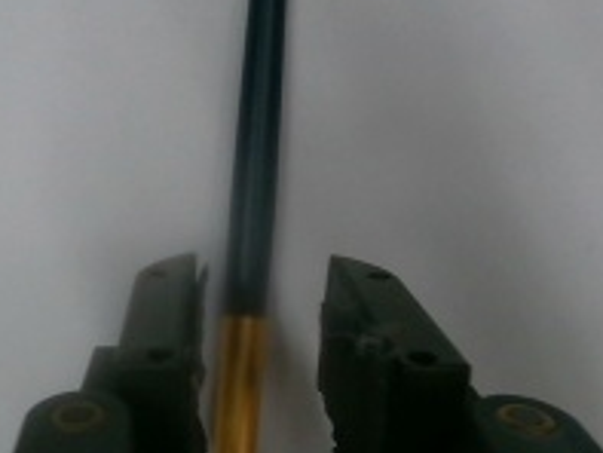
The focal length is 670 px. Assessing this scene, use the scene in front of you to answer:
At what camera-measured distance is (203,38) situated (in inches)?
4.94

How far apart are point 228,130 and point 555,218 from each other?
0.063 meters

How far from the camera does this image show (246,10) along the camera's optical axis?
0.419ft

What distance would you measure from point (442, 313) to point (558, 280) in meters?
0.023

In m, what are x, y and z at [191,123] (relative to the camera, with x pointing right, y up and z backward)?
(-0.021, 0.019, -0.123)

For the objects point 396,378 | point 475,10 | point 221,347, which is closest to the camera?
point 396,378

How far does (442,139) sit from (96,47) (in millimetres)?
67

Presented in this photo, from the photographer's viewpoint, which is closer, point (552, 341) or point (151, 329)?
point (151, 329)

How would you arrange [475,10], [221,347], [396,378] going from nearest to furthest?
[396,378] → [221,347] → [475,10]

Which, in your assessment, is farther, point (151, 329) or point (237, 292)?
point (237, 292)

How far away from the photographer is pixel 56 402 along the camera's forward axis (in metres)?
0.069

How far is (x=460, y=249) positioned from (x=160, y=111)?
6.1 centimetres

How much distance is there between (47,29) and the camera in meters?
0.120

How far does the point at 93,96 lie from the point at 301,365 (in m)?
0.062

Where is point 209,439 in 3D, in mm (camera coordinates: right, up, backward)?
(-16, -38, -115)

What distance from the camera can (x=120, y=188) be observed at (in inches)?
4.68

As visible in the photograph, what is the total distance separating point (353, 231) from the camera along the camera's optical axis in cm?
12.6

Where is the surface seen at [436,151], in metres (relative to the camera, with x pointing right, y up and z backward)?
(0.024, 0.014, -0.131)

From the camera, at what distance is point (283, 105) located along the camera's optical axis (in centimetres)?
12.7

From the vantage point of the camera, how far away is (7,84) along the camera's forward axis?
117mm

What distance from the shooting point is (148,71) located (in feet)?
0.403
